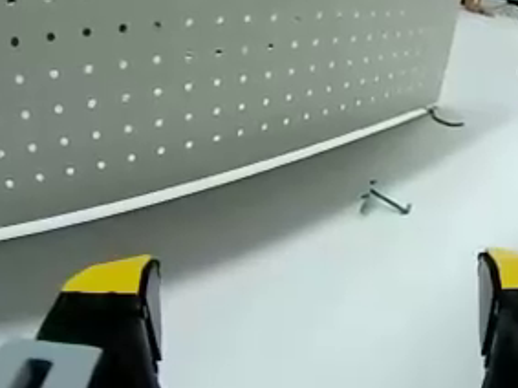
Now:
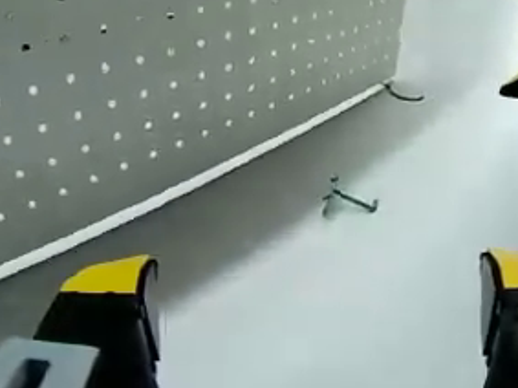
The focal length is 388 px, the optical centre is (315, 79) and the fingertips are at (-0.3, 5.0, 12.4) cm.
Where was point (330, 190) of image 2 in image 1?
[368, 190]
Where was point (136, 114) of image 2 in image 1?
[178, 105]
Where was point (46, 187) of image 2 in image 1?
[86, 158]
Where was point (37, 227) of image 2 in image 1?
[74, 193]
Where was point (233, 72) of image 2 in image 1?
[273, 80]
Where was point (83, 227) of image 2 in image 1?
[118, 200]
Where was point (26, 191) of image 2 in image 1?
[66, 158]
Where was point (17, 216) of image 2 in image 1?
[55, 179]
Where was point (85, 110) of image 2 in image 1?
[131, 94]
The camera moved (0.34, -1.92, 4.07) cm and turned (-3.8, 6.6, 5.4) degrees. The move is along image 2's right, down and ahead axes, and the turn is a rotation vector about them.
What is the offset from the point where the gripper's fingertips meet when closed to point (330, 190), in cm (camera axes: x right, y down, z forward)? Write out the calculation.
Match in image 1: (368, 190)
Lens distortion: small
Without the rotation = (368, 190) rotated by (3.8, -6.6, -5.4) degrees = (331, 158)
Parallax in y = 158 - 190 = -32 px
Pixels from centre = 158 - 79 = 79 px
Depth = (focal length * move down - pixels from centre * move ahead) / parallax = (388 * (-1.92) - 79 * 4.07) / (-32) = (-744.96 - 321.53) / (-32) = -1066.49 / (-32) = 33.3 cm
Right of the camera: about 1.3 cm
Down from the camera: about 9.8 cm
Offset = (right, down, depth) - fingertips = (1.3, 9.8, 33.3) - (-0.3, 5.0, 12.4) = (1.6, 4.8, 20.9) cm
Is that point where the fingertips would close? no
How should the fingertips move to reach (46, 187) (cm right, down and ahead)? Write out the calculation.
Match in image 1: (86, 158)
Lens distortion: too large to triangulate
Depth by eye: about 20.8 cm
Right of the camera: about -18.1 cm
Down from the camera: about 7.3 cm
Offset = (right, down, depth) - fingertips = (-18.1, 7.3, 20.8) - (-0.3, 5.0, 12.4) = (-17.8, 2.3, 8.4) cm
Is that point where the fingertips would close? no
